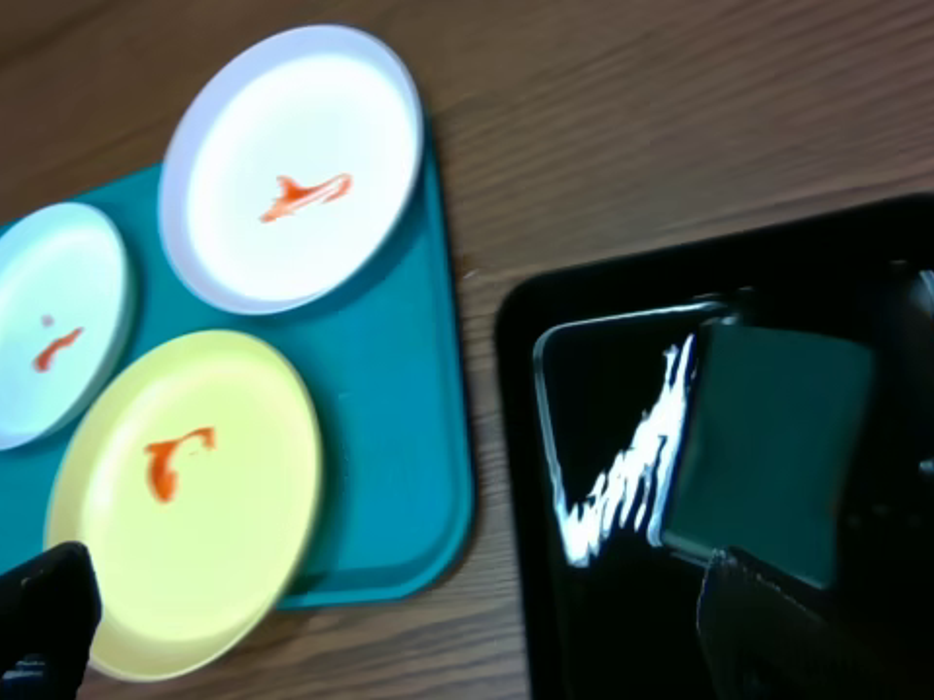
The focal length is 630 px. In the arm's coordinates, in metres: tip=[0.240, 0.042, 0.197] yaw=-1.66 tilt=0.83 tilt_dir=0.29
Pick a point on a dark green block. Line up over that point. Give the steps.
Dark green block: pixel (771, 457)
Spot straight below the gripper: (576, 567)
Gap right in the image ≈ 0.079 m
Gap up in the image ≈ 0.039 m
Image right, in the arm's axes = (cos(yaw), sin(yaw)) = (cos(-1.66), sin(-1.66)) = (-0.089, -0.996)
Image up, in the arm's axes = (-sin(yaw), cos(yaw)) = (0.996, -0.089)
Move = gap right × image right + gap up × image up = 0.079 × (-0.089, -0.996) + 0.039 × (0.996, -0.089) = (0.032, -0.082) m
Target = tip + move = (0.240, 0.042) + (0.032, -0.082) = (0.272, -0.040) m
Distance to move = √(0.032² + (-0.082)²) = 0.088 m
Lined up to begin with (within 0.02 m)? 0.088 ≥ 0.02, so no
